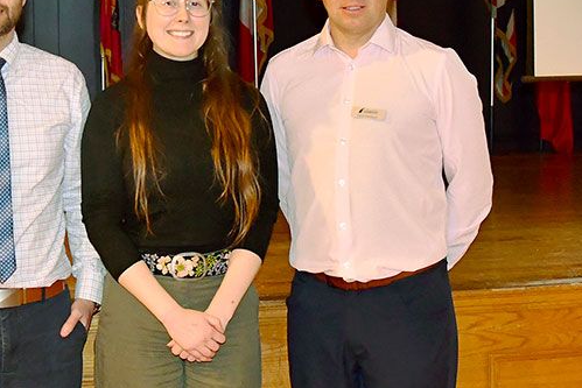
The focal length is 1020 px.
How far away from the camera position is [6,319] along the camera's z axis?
202 cm

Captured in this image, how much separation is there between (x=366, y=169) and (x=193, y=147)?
41cm

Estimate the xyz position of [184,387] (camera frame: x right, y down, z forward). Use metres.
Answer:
(-0.21, 0.38, 2.02)

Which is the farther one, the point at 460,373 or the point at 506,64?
the point at 506,64

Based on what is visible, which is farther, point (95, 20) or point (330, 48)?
point (95, 20)

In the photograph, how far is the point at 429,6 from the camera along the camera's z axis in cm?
773

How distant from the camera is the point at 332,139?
7.18 ft

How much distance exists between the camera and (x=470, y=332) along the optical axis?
287cm

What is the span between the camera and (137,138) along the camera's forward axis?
6.31ft

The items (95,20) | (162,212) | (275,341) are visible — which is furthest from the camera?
(95,20)

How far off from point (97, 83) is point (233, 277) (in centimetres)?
525

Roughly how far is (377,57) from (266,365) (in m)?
1.00

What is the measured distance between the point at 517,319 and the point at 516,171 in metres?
3.71

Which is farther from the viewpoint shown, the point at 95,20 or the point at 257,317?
the point at 95,20

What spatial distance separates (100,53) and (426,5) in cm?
252

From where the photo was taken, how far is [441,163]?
2.27m

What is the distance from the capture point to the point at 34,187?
81.4 inches

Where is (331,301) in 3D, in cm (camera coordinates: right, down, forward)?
(9, 23, 218)

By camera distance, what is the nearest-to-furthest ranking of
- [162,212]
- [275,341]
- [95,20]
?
[162,212] < [275,341] < [95,20]

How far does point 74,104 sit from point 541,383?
1597 mm

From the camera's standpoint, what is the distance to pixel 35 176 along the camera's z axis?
207 centimetres

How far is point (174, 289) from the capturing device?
1975 millimetres

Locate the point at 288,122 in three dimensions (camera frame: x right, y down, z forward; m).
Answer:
(-0.01, -0.16, 2.26)
